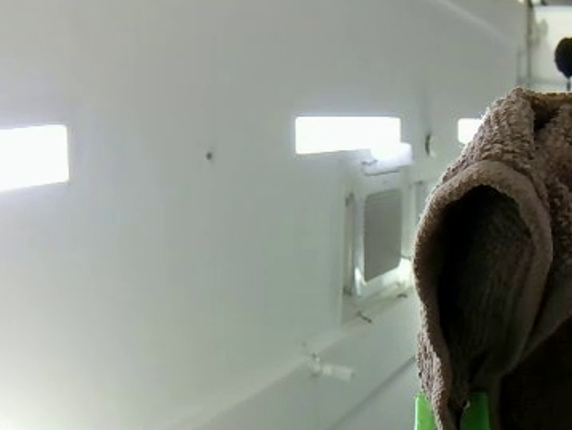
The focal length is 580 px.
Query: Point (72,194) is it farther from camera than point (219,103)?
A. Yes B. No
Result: B. No
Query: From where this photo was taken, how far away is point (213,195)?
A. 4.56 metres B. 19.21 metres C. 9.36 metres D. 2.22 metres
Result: D. 2.22 metres
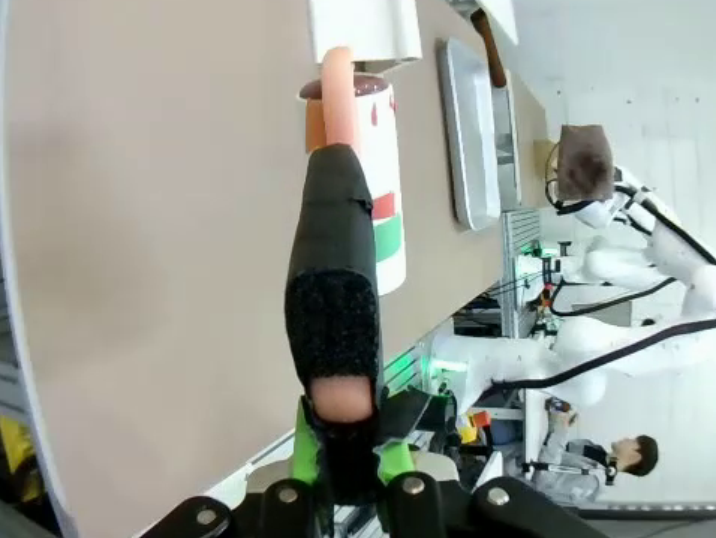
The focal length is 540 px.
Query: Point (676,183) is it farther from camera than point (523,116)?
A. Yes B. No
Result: A. Yes
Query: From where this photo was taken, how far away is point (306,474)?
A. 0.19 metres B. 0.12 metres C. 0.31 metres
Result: B. 0.12 metres
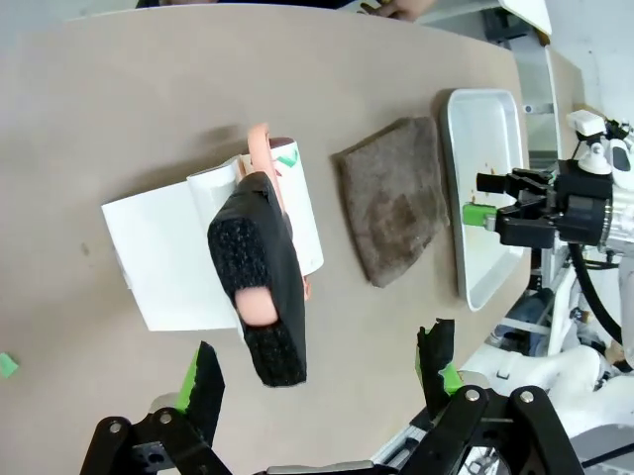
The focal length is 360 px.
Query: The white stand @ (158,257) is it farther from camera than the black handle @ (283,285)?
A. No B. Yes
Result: B. Yes
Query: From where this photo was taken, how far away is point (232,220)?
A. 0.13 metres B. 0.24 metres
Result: A. 0.13 metres
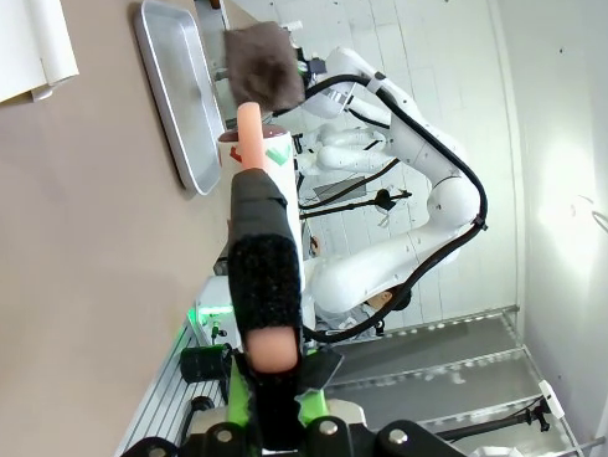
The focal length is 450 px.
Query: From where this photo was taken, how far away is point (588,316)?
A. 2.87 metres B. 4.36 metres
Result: A. 2.87 metres
